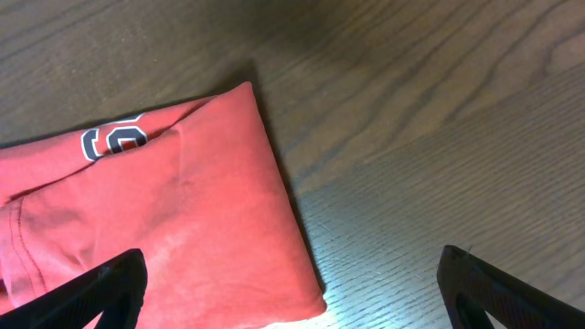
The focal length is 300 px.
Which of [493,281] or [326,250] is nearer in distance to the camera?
[493,281]

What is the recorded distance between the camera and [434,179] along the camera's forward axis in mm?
221

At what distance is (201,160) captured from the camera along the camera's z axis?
19.6 cm

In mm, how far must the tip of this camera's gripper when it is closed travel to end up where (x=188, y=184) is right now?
124

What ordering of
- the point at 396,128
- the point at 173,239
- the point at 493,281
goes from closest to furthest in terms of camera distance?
the point at 493,281 < the point at 173,239 < the point at 396,128

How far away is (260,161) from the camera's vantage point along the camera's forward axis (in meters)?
0.195

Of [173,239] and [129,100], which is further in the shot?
[129,100]

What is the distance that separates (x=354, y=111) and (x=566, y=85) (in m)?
0.150

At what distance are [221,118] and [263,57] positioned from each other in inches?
2.39

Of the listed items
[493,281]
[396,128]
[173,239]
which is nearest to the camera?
[493,281]

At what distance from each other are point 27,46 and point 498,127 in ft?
1.182

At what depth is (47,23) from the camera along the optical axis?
22.4 cm

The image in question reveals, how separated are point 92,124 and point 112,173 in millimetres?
49

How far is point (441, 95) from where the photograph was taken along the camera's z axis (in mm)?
214

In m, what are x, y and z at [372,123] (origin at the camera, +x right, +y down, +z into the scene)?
(0.061, -0.029, 0.219)

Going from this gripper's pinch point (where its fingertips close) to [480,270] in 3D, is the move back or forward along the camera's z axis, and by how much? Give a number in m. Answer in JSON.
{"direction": "back", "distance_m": 0.019}

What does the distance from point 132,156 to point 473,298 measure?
0.697ft

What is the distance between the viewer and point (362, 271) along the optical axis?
232 mm

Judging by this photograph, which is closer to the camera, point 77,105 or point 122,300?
point 122,300

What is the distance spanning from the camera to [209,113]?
0.197m

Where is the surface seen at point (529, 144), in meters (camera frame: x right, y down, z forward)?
(0.175, -0.013, 0.214)

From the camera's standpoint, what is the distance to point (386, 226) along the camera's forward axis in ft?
0.744

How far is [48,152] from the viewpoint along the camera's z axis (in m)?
0.221

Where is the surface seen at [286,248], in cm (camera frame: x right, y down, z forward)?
(-0.2, 5.8, 20.1)

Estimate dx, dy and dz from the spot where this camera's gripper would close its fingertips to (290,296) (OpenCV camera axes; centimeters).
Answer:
(0.0, 5.8, 11.2)

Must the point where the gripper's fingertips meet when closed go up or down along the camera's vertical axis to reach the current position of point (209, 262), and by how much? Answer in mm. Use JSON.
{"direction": "down", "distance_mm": 34}

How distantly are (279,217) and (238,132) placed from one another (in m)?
0.063
